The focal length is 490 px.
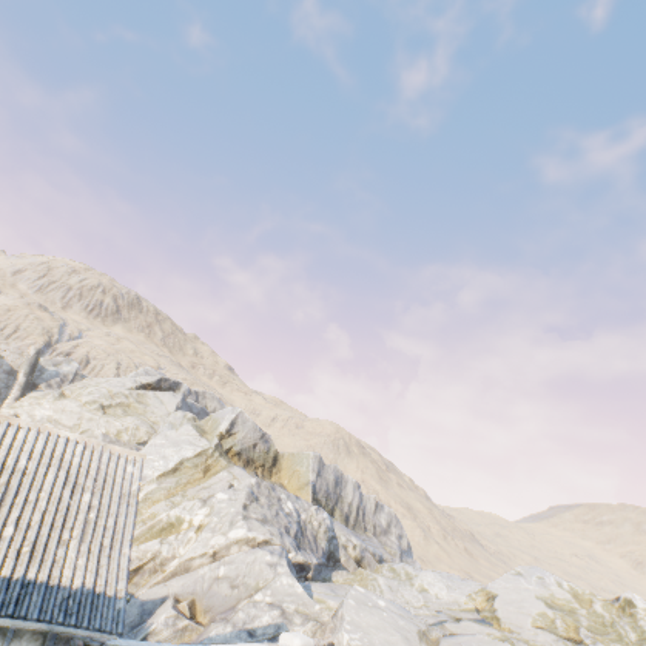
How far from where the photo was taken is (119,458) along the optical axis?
34.3 ft

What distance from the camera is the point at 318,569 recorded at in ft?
78.0

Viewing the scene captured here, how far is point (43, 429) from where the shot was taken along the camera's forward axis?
9857 mm

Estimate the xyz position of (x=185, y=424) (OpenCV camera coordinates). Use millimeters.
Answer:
(-9695, 7342, 33664)

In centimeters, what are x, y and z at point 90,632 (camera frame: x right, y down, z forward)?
(-380, 509, 751)

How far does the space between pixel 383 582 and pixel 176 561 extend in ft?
32.4

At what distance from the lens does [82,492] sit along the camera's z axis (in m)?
9.29

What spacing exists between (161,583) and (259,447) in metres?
15.0

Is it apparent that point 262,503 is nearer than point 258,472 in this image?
Yes

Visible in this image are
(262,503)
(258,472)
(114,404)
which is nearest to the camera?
(262,503)

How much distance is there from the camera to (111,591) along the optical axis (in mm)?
8134

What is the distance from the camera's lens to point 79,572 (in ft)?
26.5

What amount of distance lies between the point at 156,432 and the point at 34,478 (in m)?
28.3

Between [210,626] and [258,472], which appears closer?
[210,626]

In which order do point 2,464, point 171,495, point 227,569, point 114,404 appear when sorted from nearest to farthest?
1. point 2,464
2. point 227,569
3. point 171,495
4. point 114,404

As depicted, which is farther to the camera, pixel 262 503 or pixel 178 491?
pixel 178 491

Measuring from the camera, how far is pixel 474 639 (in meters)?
14.0

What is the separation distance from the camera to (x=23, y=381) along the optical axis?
3847cm

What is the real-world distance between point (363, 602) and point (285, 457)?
20.3m

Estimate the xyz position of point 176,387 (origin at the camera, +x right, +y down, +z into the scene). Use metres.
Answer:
(-14.47, 6.64, 47.25)

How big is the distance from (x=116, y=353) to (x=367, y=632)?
239ft

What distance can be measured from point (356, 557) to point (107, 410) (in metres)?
22.3

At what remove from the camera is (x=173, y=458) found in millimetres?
30647
